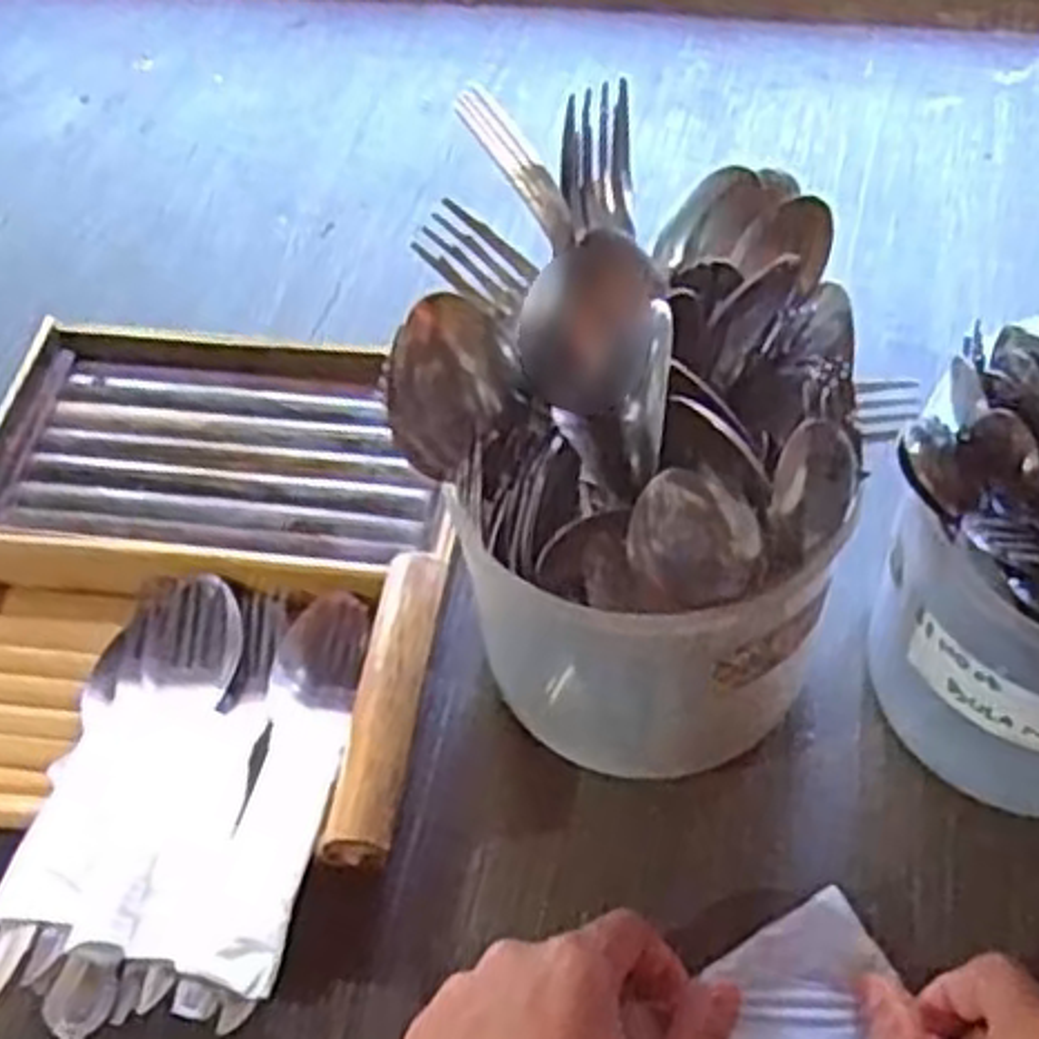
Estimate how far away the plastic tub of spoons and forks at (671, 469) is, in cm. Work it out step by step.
Edge pixels: (623, 78), (623, 777)
Actual size ≈ 25.4 cm
Apparent size = 777 - 78 = 699 px
Focal length ≈ 1280 px
Depth = focal length * actual size / apparent size = 1280 * 25.4 / 699 = 46.5 cm
